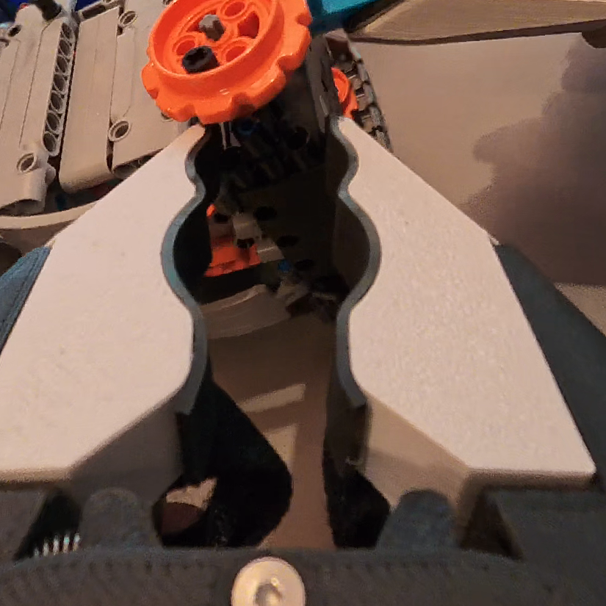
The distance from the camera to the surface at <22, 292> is 8 cm.
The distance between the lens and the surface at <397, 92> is 27 cm.
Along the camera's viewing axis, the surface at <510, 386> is 8 cm out.
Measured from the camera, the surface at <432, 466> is 7 cm away.
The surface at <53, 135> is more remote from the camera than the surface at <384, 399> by 8 cm.
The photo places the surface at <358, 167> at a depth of 11 cm.
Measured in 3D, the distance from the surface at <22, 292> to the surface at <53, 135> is 9 cm.
